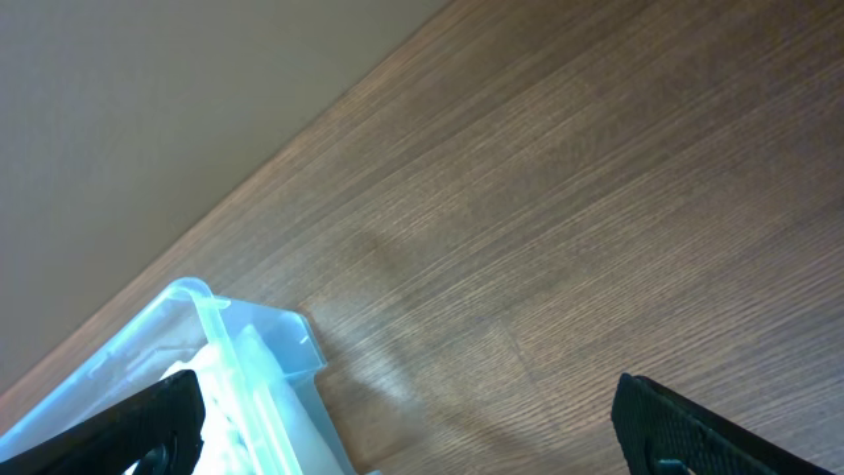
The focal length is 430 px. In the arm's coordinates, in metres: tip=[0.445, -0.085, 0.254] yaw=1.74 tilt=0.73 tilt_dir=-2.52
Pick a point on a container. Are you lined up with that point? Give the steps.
Container: pixel (244, 342)
Spot straight below the gripper: (543, 347)
Offset right in the image ≈ -0.199 m
Offset up in the image ≈ 0.004 m
Image right, in the arm's axes = (cos(yaw), sin(yaw)) = (cos(1.74), sin(1.74)) = (-0.168, 0.986)
Image up, in the arm's axes = (-sin(yaw), cos(yaw)) = (-0.986, -0.168)
Move = offset right × image right + offset up × image up = -0.199 × (-0.168, 0.986) + 0.004 × (-0.986, -0.168) = (0.029, -0.197) m
Goal = tip + move = (0.445, -0.085) + (0.029, -0.197) = (0.474, -0.282) m
Distance to move = √(0.029² + (-0.197)²) = 0.199 m
Lined up (within 0.02 m)? 0.199 ≥ 0.02, so no
